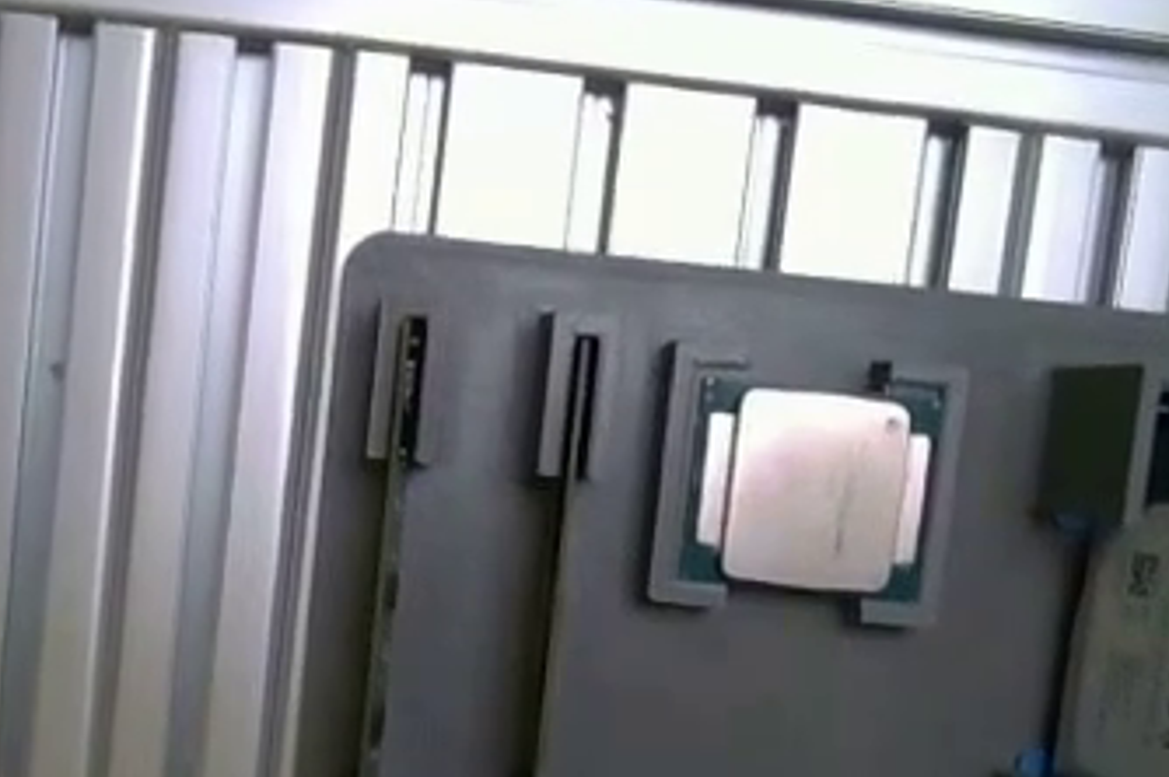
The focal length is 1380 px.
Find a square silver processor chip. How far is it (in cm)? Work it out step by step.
Pixel: (817, 463)
Edge pixels: (704, 483), (907, 497)
Span in pixels = sqrt((907 - 704)**2 + (497 - 483)**2) = 203 px
Actual span ~ 4.4 cm
Distance from the camera = focal length * actual span / span in pixels = 1380 * 4.4 / 203 = 29.9 cm
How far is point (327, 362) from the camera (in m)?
0.316
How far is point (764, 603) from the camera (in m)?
0.313
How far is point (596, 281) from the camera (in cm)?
30.8
